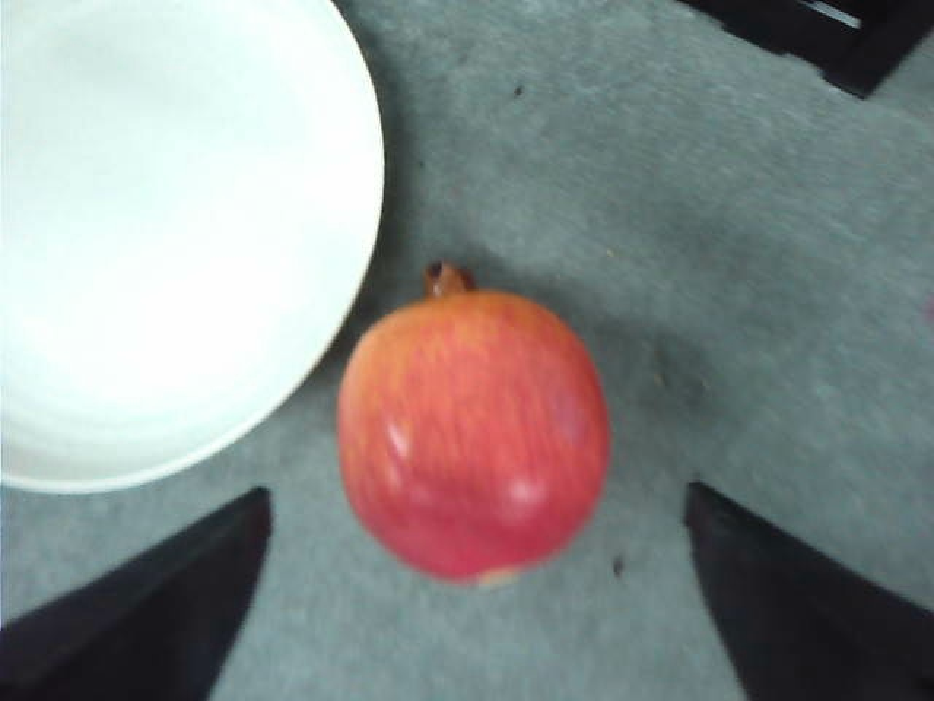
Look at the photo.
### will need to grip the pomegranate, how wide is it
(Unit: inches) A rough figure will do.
3 in.

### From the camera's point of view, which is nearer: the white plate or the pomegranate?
The pomegranate.

